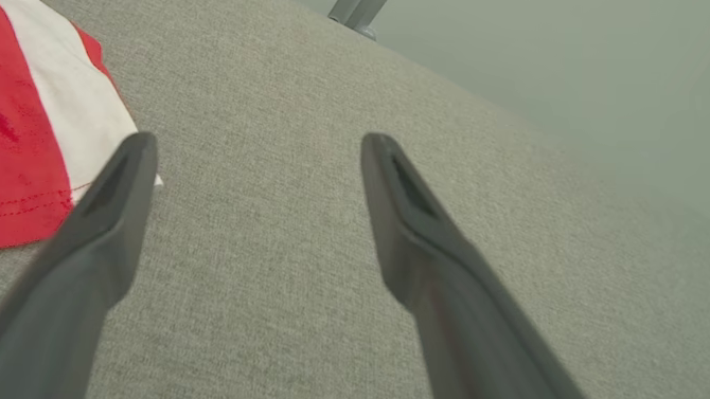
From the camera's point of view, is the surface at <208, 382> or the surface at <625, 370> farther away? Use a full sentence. Ranking the surface at <625, 370> and the surface at <208, 382> by depth, the farther comes out as the surface at <625, 370>.
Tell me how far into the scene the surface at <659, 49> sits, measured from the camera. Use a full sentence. From the viewpoint of this photo, the surface at <659, 49> is 86.6 cm away.
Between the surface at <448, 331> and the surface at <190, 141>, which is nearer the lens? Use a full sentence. Comparing the surface at <190, 141> with the surface at <448, 331>, the nearer to the camera is the surface at <448, 331>.
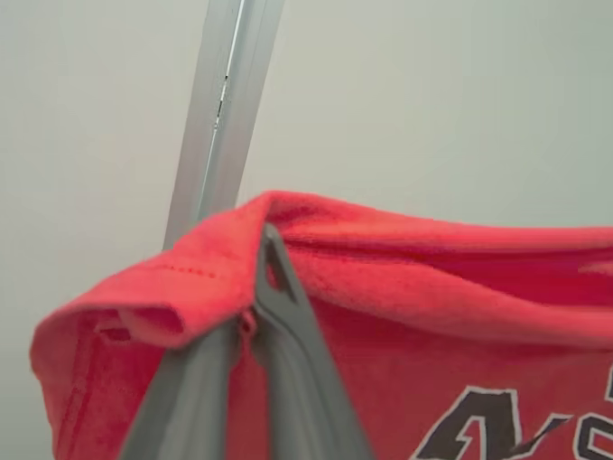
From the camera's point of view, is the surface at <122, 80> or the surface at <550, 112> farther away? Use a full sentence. Ranking the surface at <550, 112> and the surface at <122, 80> by depth, the farther comes out as the surface at <550, 112>.
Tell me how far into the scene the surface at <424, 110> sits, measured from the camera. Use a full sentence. From the viewpoint of this photo, the surface at <424, 110> is 54.6 cm away.
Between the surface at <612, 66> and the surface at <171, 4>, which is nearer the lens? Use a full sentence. Comparing the surface at <171, 4> with the surface at <612, 66>, the nearer to the camera is the surface at <171, 4>.
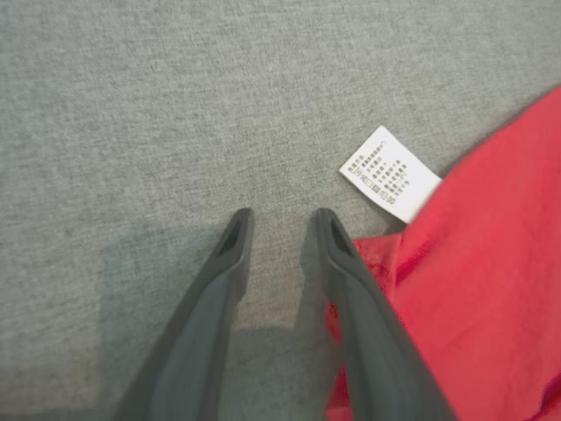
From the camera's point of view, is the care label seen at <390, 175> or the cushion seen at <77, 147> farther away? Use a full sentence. Ranking the cushion seen at <77, 147> and the care label seen at <390, 175> by depth, the farther comes out as the care label.
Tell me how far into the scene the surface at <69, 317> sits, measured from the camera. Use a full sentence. From the viewpoint of this photo, the surface at <69, 317> is 7.7 cm away.
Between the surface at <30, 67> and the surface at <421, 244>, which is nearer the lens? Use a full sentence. Comparing the surface at <421, 244> with the surface at <30, 67>, the nearer to the camera is the surface at <30, 67>.
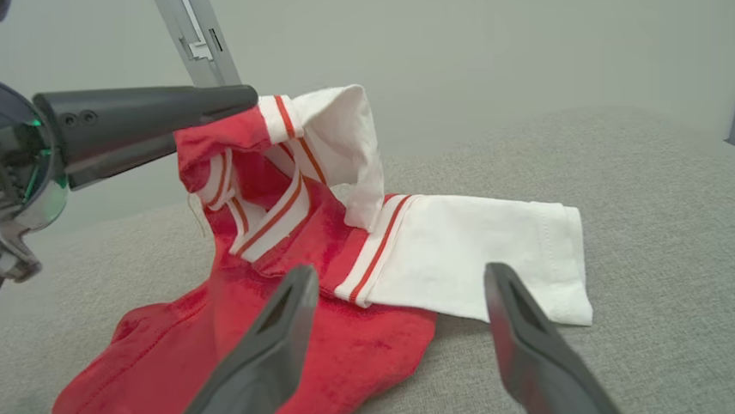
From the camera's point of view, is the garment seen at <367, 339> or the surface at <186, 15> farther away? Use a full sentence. Ranking the surface at <186, 15> and the garment seen at <367, 339> by depth, the farther comes out as the surface at <186, 15>.
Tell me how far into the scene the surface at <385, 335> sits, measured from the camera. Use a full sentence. From the viewpoint of this photo, the surface at <385, 335> is 20.2 cm away.
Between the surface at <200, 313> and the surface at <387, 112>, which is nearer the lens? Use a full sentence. Comparing the surface at <387, 112> with the surface at <200, 313>, the nearer to the camera is the surface at <200, 313>.
